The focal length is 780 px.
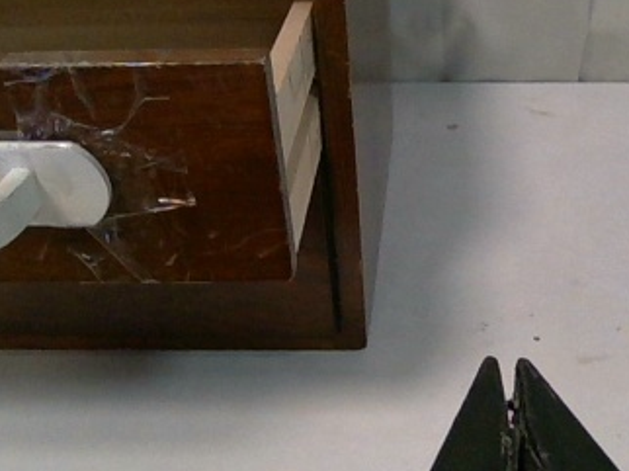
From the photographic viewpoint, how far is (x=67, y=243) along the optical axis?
26.2cm

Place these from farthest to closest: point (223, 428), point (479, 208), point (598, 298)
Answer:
1. point (479, 208)
2. point (598, 298)
3. point (223, 428)

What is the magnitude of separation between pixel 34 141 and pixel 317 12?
0.120 metres

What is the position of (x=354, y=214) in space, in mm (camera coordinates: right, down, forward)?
(19, -10, 355)

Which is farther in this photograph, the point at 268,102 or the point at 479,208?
the point at 479,208

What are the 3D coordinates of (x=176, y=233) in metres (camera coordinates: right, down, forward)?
(-0.043, -0.001, 0.255)

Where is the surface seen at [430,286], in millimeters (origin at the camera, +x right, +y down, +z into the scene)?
(67, 29, 446)

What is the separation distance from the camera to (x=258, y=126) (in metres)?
0.230

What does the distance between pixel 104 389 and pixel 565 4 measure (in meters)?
0.450

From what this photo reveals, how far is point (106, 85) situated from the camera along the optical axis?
22.9 centimetres

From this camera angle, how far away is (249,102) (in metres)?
0.226

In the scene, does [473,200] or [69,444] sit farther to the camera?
[473,200]

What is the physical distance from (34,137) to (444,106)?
0.449 m

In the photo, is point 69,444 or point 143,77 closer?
point 143,77

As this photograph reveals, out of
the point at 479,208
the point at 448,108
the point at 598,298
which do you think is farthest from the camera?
the point at 448,108

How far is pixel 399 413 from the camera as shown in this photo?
0.366m

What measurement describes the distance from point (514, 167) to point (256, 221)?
346 millimetres

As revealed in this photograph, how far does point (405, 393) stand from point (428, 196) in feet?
0.616

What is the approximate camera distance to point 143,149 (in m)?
0.239

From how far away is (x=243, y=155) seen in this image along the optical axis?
0.236 m

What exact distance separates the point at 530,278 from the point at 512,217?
6.6 cm

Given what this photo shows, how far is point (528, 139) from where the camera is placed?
0.582m

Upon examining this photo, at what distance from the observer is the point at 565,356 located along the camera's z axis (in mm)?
388
